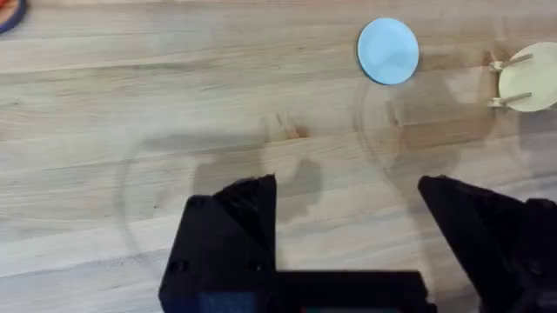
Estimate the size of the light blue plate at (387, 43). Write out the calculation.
Actual span ≈ 11.2 cm
Edge pixels: (388, 18), (388, 83)
Apparent span = 83 − 18 = 65 px
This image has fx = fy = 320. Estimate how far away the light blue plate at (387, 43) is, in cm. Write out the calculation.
Depth = focal length × actual span / apparent span = 320 × 11.2 / 65 = 55.1 cm
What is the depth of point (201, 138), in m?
0.49
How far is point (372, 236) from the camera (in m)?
0.54
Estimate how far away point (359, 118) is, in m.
0.54
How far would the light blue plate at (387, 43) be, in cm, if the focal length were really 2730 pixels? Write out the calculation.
Depth = focal length × actual span / apparent span = 2730 × 11.2 / 65 = 470.4 cm
